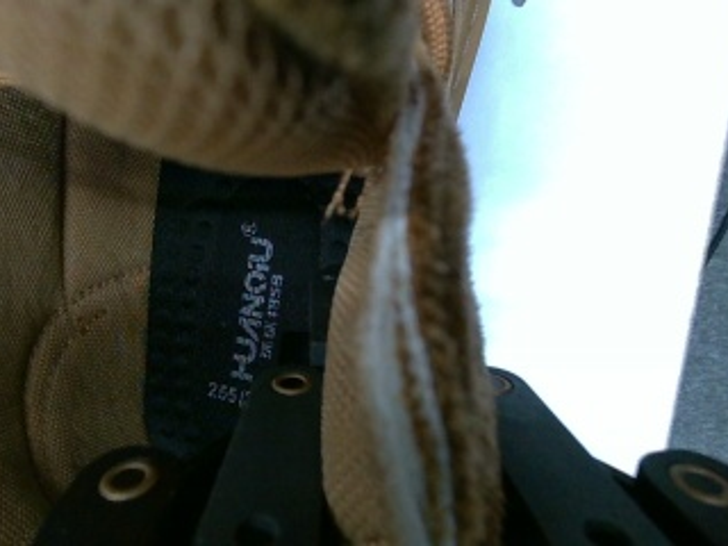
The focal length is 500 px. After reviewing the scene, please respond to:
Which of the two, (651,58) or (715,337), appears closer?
(651,58)

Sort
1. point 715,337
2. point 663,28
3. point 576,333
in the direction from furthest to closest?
point 715,337 → point 576,333 → point 663,28

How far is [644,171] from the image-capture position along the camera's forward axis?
21.3 centimetres

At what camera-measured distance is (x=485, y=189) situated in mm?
219

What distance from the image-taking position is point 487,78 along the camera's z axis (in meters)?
0.208

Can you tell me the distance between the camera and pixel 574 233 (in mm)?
221

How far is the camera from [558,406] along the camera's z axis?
0.241m

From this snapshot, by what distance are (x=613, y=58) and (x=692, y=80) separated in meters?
0.034

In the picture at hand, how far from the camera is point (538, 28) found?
0.202 metres

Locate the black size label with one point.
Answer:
(230,308)

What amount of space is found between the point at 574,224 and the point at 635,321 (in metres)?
0.053

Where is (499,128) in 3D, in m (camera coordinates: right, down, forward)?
(0.056, -0.061, 0.212)

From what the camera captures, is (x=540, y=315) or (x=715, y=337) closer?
(x=540, y=315)

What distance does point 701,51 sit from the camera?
20.4 centimetres

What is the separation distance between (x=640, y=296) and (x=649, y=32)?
10.7 centimetres

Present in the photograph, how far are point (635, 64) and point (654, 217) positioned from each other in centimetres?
6.2

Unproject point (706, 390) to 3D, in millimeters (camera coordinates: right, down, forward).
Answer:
(582, 201, 896)

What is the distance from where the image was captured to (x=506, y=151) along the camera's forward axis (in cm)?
21.5
